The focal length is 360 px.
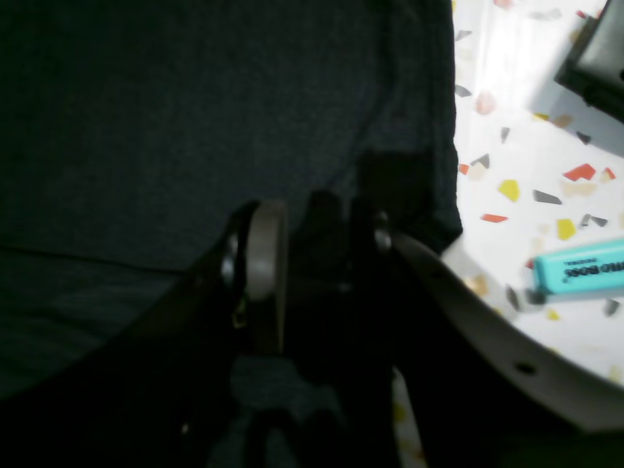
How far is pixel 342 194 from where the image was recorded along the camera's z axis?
0.631 feet

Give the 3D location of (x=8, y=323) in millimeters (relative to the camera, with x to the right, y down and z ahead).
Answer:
(-165, 49, 193)

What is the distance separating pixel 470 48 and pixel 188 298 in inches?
7.93

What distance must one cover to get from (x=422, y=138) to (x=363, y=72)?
4.8 cm

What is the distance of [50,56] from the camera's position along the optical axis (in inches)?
7.89

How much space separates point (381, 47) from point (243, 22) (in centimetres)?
7.8

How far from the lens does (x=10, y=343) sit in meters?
0.193

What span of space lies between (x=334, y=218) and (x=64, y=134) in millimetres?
158

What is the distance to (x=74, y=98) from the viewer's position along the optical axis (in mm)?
199

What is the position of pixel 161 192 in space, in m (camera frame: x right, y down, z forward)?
(-0.083, -0.023, 0.197)

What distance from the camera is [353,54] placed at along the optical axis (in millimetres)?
194

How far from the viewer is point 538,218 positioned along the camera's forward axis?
0.193 m

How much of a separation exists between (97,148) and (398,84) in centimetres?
16.9

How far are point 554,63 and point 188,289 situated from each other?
0.734 ft

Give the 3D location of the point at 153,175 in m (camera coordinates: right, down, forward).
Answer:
(-0.088, -0.032, 0.197)

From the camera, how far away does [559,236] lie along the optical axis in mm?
193

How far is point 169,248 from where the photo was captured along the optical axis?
0.196 metres

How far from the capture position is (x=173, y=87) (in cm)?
19.9
